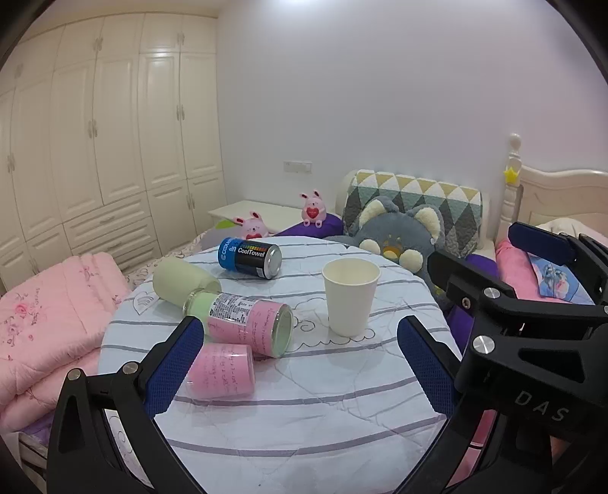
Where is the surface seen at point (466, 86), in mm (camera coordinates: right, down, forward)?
(779, -759, 672)

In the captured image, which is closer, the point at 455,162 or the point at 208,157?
the point at 455,162

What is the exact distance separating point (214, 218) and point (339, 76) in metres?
1.373

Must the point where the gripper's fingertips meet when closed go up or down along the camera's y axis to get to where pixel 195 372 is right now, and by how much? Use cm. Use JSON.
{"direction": "down", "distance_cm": 8.4}

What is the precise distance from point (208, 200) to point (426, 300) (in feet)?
7.027

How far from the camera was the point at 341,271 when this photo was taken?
0.317 metres

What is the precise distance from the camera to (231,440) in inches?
6.28

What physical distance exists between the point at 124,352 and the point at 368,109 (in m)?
1.378

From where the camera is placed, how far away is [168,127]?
1.567m

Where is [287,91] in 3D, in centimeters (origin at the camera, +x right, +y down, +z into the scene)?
(-8.0, -108.1, 134.3)

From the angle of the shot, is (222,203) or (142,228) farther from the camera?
(222,203)

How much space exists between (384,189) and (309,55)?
3.333ft

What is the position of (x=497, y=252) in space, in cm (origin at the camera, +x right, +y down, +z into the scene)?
(87.3, 1.3, 75.3)

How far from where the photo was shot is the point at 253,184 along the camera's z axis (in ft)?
6.257

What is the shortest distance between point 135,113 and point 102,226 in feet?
3.071

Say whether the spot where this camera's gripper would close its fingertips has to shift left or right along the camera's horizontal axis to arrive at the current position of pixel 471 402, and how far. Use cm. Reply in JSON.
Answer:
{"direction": "right", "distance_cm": 4.9}

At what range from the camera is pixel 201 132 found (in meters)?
1.833

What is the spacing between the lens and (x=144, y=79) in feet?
3.995

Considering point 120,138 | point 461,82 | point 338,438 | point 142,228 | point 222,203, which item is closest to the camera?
point 338,438

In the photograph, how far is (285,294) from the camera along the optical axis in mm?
384

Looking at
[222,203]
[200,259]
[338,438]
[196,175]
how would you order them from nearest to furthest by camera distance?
[338,438] → [200,259] → [196,175] → [222,203]

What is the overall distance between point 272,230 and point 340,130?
28.14 inches

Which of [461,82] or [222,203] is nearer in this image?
[461,82]

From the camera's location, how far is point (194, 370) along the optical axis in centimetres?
18.9

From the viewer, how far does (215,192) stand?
7.037ft

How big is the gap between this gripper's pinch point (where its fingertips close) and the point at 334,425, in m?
0.145

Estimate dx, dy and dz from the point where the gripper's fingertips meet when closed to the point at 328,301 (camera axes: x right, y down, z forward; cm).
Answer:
(3.7, 2.9, 15.2)
